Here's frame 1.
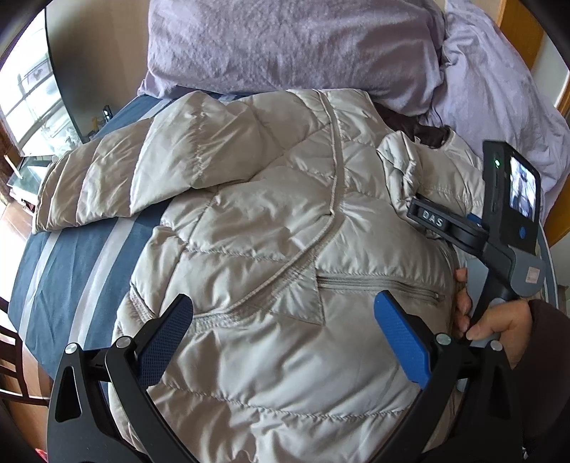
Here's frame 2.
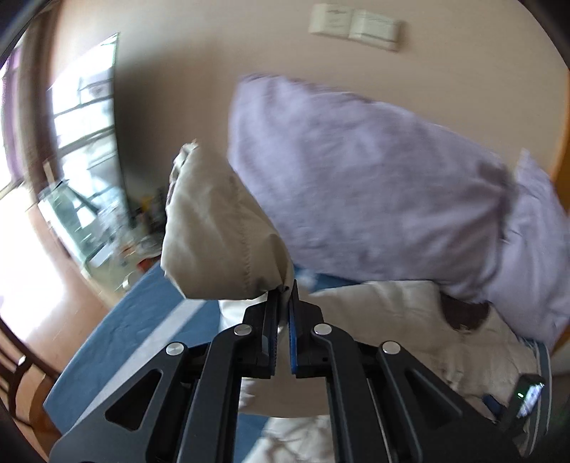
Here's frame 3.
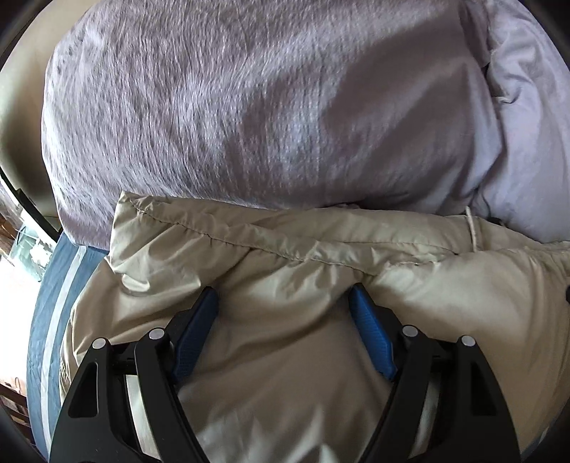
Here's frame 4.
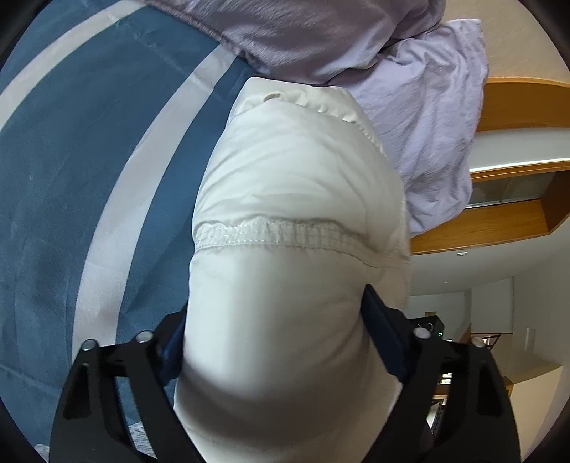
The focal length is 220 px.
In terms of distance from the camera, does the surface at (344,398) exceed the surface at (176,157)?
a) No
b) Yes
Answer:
a
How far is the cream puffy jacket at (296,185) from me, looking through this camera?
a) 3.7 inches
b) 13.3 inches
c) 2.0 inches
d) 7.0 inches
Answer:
a
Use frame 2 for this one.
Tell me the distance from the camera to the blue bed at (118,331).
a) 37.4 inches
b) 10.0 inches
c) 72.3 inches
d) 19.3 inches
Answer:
b
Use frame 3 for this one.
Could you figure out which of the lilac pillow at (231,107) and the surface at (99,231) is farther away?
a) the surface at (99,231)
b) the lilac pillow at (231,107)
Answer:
a
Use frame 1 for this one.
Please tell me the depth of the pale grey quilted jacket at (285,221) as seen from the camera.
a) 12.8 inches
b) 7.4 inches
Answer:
b
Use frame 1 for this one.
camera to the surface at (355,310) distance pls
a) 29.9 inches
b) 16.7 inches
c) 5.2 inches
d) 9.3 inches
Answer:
c
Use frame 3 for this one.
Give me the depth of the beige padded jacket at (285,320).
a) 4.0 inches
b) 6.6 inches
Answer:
a
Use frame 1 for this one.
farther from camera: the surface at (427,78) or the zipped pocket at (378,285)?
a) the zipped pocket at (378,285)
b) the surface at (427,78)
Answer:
b
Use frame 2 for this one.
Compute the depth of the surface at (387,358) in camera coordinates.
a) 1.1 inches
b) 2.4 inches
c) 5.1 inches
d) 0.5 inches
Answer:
b
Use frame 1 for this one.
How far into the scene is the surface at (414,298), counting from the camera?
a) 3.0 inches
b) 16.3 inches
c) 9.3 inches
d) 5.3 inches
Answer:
d
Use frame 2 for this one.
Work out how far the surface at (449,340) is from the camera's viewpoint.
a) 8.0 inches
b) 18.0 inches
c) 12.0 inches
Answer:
c
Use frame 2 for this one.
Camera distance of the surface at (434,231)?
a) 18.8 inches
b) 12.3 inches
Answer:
b
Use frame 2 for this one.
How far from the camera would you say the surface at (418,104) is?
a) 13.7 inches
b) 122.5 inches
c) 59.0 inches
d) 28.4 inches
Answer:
a
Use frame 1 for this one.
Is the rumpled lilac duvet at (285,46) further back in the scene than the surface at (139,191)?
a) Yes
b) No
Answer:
a
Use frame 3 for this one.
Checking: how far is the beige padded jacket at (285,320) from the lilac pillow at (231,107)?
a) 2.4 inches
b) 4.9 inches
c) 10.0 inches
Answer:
b
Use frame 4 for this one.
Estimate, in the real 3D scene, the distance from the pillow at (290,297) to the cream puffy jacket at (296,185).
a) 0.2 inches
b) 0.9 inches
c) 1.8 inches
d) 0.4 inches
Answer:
c
